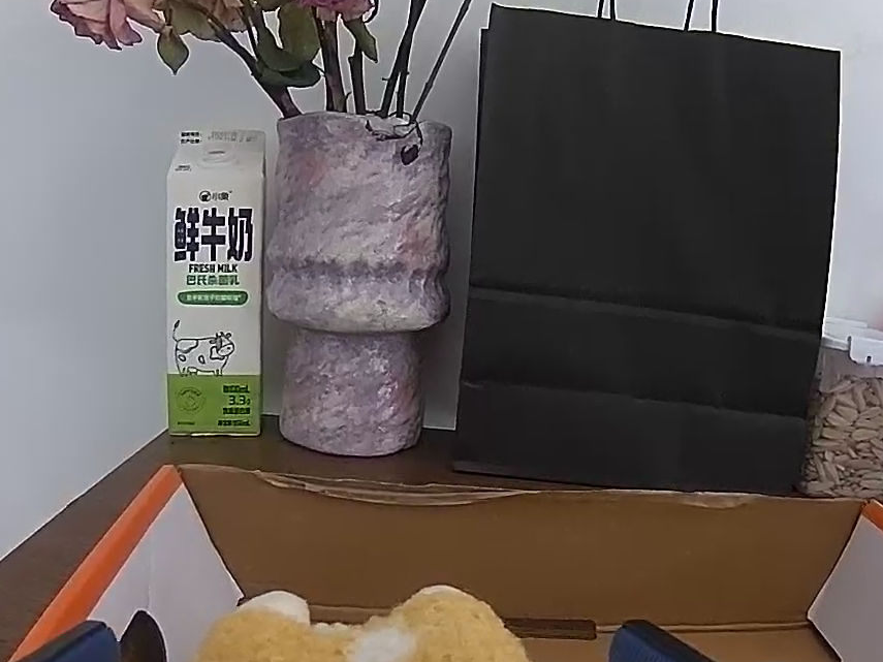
How wide does the milk carton at column 214, row 186 measure?
Answer: 7.0 cm
Out of the black paper bag at column 656, row 177 and the cardboard box at column 833, row 592, which is closer in?
Answer: the cardboard box
The length of the milk carton at column 214, row 186 is what?
Answer: 23.3 cm
